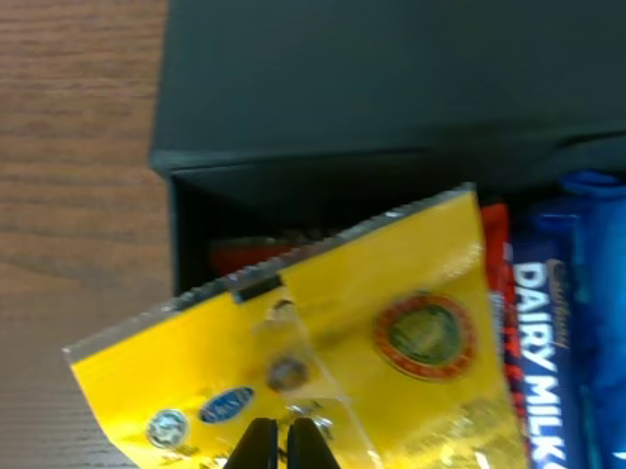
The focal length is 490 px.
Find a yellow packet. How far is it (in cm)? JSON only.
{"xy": [354, 350], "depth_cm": 12.8}
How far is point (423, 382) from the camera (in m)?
0.13
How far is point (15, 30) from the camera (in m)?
0.23
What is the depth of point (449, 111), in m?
0.14
